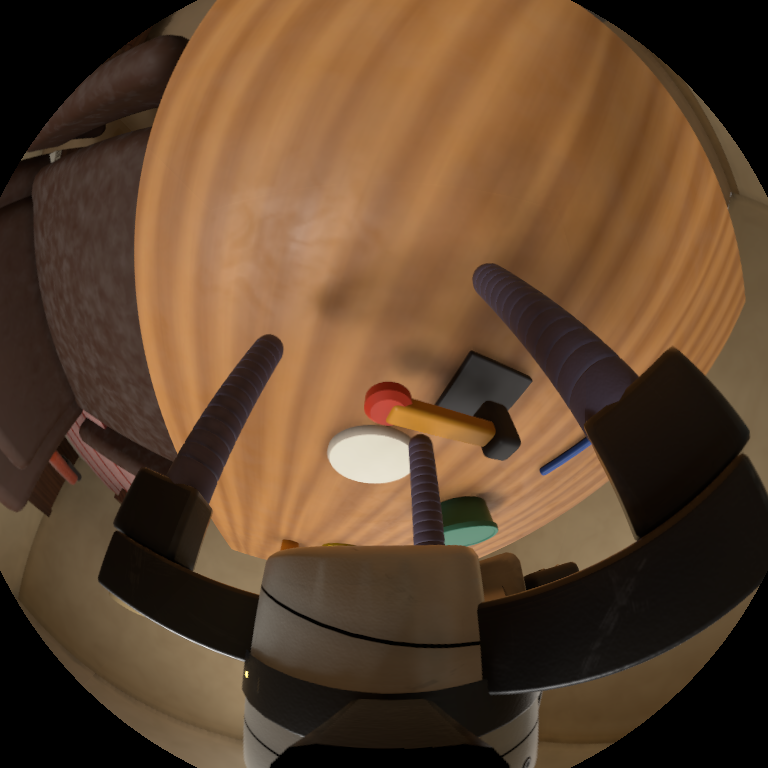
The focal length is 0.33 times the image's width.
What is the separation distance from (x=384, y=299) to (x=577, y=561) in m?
2.368

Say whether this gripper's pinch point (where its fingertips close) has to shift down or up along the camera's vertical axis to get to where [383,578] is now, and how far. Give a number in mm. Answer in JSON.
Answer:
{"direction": "down", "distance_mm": 42}

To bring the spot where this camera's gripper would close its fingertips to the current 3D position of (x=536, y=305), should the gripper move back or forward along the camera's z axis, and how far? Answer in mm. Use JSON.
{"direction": "back", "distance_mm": 80}

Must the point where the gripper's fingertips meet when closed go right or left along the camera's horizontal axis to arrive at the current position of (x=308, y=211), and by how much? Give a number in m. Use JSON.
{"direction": "left", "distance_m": 0.051}

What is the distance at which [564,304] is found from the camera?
0.533 feet

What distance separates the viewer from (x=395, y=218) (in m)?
0.134

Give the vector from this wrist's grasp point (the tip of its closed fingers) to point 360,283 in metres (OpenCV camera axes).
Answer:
(-0.020, -0.054, 0.021)

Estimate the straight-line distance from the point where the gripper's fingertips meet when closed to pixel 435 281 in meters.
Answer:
0.066

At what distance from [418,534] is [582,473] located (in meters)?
0.399

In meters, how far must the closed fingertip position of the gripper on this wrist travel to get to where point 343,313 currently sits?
0.060

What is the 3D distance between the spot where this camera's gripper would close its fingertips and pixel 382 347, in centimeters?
5.4

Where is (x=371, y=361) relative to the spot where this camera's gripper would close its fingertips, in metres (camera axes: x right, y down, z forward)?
(-0.014, -0.005, 0.060)

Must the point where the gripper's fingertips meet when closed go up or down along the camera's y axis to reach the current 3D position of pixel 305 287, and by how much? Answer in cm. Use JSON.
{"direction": "up", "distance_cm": 5.4}

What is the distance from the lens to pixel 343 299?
0.552 ft

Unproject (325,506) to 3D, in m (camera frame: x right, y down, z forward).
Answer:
(-0.093, 0.194, 0.369)

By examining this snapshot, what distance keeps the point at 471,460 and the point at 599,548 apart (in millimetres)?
2061

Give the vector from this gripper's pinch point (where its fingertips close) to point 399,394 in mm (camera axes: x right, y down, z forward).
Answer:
(5, 19, 9)

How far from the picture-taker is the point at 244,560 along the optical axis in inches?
71.94

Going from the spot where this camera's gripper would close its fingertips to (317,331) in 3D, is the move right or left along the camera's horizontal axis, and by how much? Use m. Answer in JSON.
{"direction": "left", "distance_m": 0.053}

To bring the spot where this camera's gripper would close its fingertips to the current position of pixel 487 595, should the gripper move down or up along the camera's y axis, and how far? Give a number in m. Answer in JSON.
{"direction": "down", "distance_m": 0.061}
